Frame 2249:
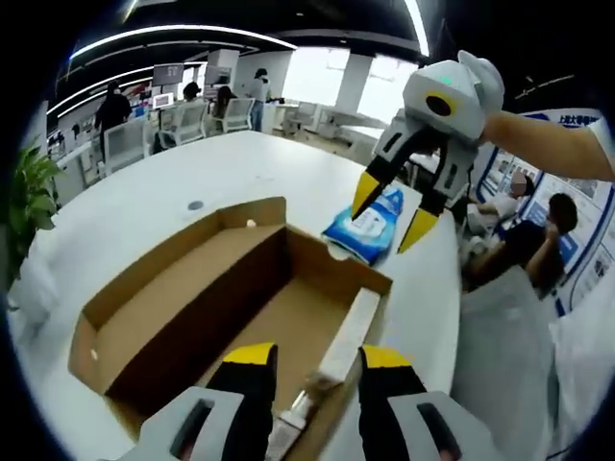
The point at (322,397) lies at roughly 18.3 cm from the camera.
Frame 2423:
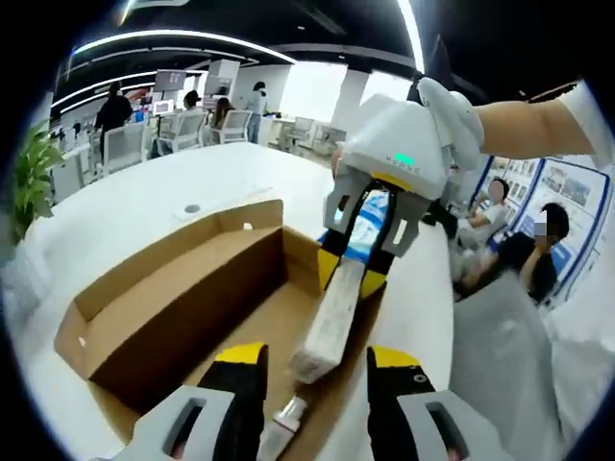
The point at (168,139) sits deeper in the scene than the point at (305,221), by 112.2 cm.
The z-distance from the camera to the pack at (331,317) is 15.4 cm.
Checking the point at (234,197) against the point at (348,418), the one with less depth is the point at (348,418).
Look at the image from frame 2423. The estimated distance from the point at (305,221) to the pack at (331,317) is 34.2 cm.
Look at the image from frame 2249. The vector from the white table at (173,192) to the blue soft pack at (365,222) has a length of 48.5 cm.
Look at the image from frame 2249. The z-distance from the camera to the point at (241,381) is 6.2 cm.
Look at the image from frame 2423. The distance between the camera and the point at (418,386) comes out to 6.4 cm.
